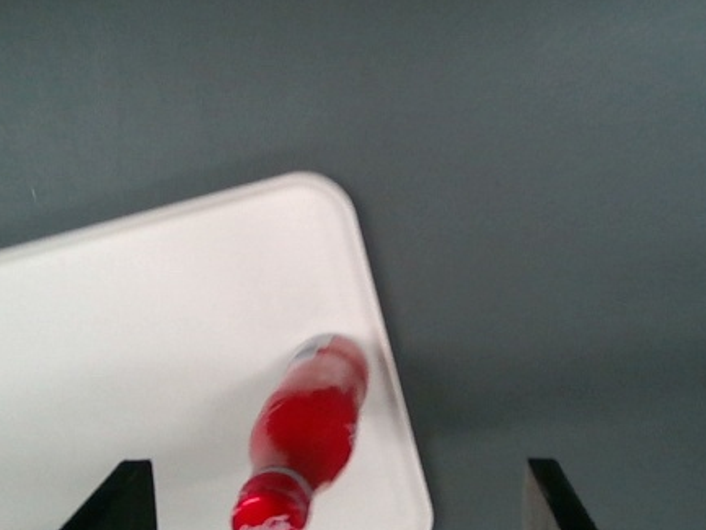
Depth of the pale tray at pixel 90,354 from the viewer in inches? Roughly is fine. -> 14
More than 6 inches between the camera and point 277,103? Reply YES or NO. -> YES
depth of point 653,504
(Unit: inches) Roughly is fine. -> 14
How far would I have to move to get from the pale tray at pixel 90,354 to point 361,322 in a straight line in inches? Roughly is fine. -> 6
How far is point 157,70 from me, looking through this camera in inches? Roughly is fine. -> 13
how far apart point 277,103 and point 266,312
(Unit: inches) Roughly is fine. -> 4
